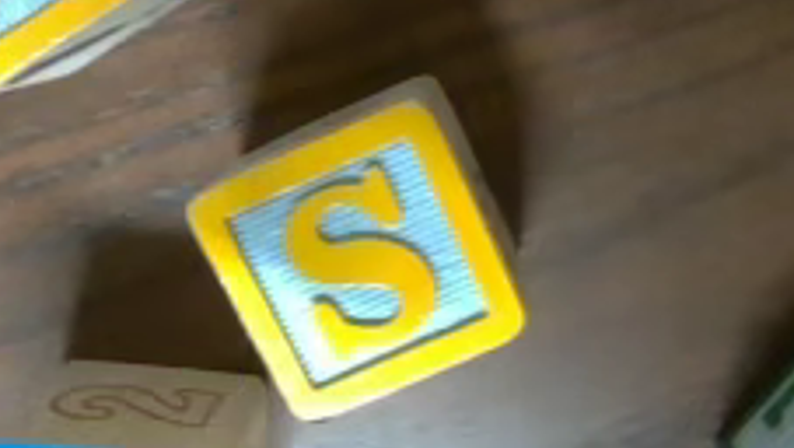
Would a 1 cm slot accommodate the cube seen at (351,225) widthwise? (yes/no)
no
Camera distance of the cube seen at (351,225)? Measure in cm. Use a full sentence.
Seen from the camera, the cube seen at (351,225) lies at a depth of 12.8 cm.
